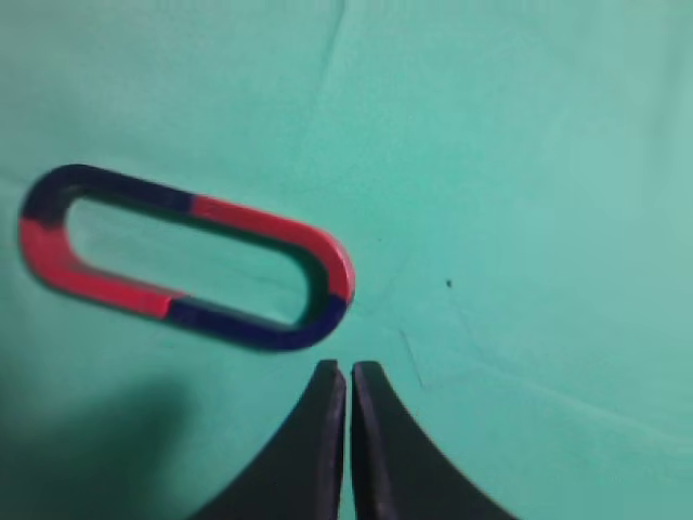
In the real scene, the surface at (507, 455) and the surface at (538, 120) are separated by 0.184 m, point to point.
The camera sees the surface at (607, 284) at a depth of 0.296 m.
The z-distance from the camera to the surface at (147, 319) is 0.291 m.
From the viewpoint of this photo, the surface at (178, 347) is 0.290 m away.
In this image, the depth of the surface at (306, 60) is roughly 0.295 m.
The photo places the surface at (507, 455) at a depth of 0.295 m.
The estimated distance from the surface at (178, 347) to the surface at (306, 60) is 0.172 m.
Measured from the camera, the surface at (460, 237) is 0.294 m away.
